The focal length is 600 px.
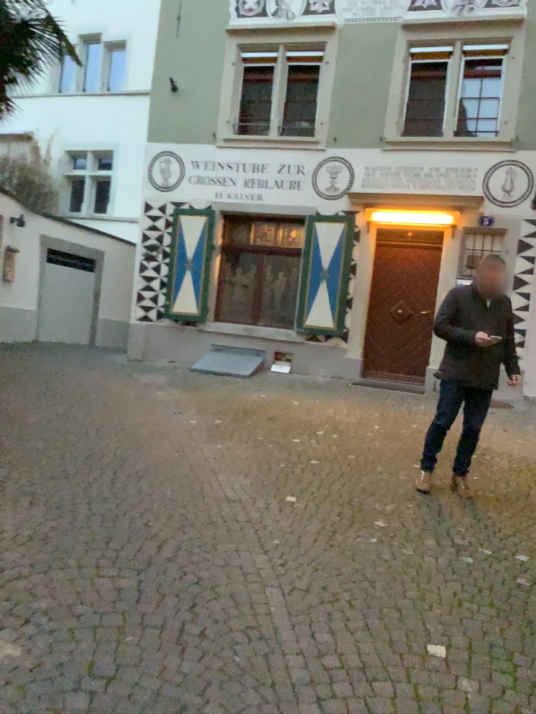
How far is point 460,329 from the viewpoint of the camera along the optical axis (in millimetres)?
4250

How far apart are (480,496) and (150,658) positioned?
9.89ft

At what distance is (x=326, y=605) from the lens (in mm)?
2645

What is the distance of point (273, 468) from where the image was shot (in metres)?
4.59

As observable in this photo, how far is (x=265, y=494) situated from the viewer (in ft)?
13.2

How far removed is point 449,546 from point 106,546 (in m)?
1.89

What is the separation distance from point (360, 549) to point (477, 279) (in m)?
2.13

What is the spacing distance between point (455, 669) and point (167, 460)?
2.70 metres

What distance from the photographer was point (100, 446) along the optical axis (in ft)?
14.9

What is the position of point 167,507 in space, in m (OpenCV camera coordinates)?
(-0.59, 0.94, 3.56)

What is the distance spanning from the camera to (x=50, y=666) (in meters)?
1.96

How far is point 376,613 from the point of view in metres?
2.61

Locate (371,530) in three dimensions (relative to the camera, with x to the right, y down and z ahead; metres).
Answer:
(0.62, 1.07, 3.54)

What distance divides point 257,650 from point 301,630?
9.7 inches

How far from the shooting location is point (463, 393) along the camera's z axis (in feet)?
13.9

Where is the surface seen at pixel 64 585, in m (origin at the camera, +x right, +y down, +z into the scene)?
(-0.84, 0.98, 2.47)

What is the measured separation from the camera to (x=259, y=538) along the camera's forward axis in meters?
3.31
